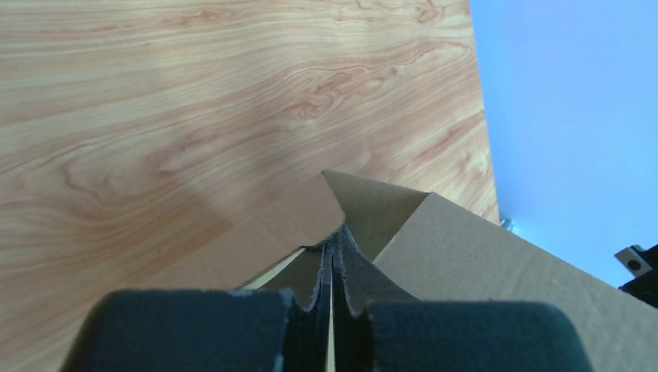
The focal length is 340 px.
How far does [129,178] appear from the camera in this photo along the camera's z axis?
7.61 inches

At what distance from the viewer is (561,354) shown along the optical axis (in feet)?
0.099

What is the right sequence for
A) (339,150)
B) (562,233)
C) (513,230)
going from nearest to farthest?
(339,150), (562,233), (513,230)

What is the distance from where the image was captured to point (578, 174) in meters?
0.600

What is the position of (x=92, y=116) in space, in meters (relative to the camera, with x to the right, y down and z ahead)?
(-0.131, -0.039, 0.180)

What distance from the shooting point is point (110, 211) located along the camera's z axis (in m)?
0.186

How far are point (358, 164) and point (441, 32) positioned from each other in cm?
26.6

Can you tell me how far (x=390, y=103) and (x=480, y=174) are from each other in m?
0.287

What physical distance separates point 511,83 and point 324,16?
0.450 meters

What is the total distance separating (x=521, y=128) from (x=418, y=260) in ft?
2.048

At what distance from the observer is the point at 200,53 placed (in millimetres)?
222

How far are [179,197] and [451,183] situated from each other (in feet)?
1.302

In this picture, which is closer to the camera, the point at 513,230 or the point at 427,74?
the point at 427,74

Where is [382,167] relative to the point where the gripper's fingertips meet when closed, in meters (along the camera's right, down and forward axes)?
(0.053, -0.042, 0.223)

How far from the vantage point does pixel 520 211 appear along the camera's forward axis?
0.697 m

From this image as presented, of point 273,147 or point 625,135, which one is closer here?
point 273,147

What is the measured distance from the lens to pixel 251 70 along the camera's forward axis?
0.250 meters

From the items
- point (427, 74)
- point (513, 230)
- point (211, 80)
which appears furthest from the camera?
point (513, 230)

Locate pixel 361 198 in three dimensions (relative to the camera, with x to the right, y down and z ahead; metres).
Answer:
(0.011, 0.004, 0.141)

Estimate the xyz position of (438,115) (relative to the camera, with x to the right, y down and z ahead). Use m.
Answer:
(0.143, -0.102, 0.467)

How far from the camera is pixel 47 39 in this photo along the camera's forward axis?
0.166 meters

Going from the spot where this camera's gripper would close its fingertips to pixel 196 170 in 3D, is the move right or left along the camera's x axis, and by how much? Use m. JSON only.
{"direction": "left", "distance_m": 0.090}

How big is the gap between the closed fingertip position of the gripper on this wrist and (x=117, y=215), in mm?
128

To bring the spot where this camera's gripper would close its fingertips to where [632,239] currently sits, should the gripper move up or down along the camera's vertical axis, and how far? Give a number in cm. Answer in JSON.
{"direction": "down", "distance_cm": 7.3}

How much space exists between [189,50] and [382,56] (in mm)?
220

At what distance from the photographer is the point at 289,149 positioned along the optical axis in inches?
10.94

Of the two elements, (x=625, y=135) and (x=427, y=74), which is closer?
(x=427, y=74)
